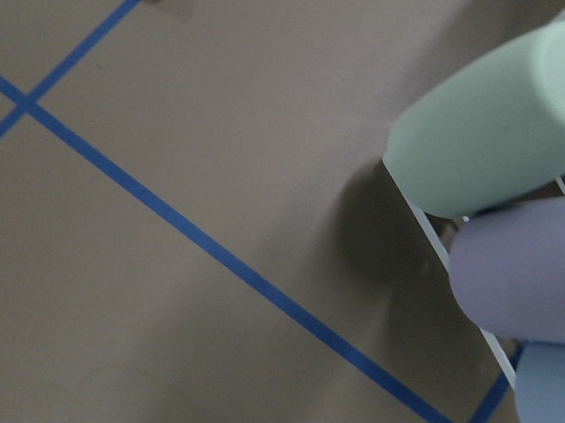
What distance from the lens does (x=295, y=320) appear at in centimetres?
29.9

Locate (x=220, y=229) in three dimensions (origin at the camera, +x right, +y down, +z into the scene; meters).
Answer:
(-0.044, 0.013, 0.311)

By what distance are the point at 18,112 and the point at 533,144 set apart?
339 mm

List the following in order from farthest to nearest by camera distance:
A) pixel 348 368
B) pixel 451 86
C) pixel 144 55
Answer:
pixel 144 55, pixel 348 368, pixel 451 86

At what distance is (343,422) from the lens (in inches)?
11.28

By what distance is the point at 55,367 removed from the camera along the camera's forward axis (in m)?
0.290

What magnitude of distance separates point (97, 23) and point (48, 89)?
65 mm

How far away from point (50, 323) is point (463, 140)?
282 millimetres

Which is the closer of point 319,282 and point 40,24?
point 319,282

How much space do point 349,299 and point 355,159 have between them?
0.103 m

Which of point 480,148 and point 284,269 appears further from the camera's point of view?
point 284,269

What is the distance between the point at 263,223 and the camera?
1.023 ft

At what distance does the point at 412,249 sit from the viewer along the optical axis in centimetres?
30.9

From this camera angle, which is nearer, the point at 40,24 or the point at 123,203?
the point at 123,203

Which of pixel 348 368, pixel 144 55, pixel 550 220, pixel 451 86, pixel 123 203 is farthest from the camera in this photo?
pixel 144 55

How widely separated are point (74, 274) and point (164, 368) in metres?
0.090

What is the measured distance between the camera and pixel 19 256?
1.000 ft

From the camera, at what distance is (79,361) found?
0.292 meters

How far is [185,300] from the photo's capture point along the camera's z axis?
301 mm

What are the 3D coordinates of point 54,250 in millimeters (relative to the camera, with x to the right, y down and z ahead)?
(-159, 27, 306)

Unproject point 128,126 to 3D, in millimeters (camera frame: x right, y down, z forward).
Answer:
(-115, -64, 325)

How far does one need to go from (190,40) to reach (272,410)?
0.279 m

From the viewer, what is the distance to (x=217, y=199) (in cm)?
31.5
